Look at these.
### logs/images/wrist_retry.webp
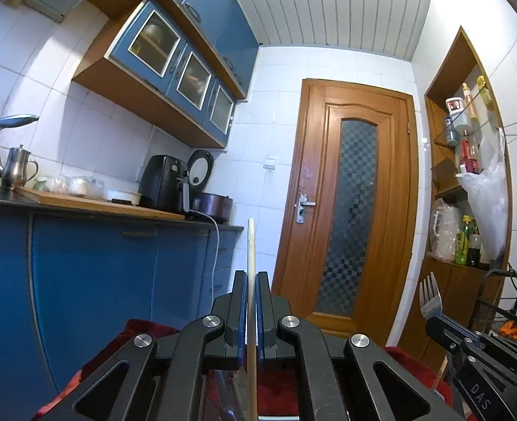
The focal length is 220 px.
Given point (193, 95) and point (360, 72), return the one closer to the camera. Point (193, 95).
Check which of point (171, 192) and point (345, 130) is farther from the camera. Point (345, 130).
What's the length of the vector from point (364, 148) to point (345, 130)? 172 millimeters.
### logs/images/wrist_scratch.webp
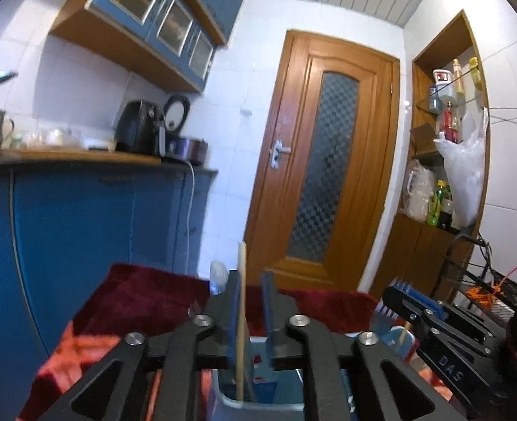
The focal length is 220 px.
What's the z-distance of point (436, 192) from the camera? 875 millimeters.
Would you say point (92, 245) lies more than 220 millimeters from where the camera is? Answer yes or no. Yes.
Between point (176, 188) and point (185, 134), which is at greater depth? Point (185, 134).
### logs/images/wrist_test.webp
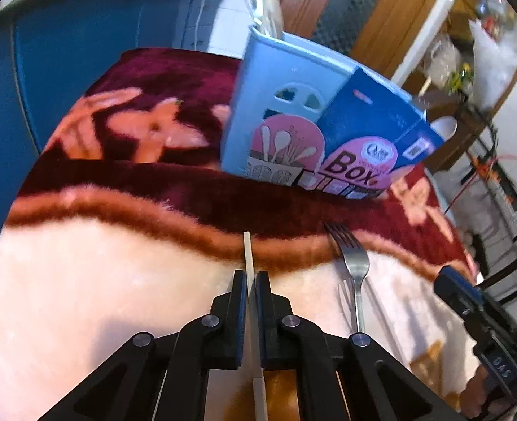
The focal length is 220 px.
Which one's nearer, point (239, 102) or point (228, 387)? Point (228, 387).
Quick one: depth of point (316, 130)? 136 millimeters.
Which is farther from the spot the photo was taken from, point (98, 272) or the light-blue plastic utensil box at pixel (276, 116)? The light-blue plastic utensil box at pixel (276, 116).
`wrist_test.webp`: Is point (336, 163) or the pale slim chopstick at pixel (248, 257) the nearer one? The pale slim chopstick at pixel (248, 257).
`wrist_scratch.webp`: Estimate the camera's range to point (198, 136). 1427 millimeters.
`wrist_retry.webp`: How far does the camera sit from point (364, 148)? 1296 millimeters.
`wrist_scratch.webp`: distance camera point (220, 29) 1117 millimeters.
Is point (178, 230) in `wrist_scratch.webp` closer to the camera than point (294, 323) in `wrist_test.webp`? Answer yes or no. No.
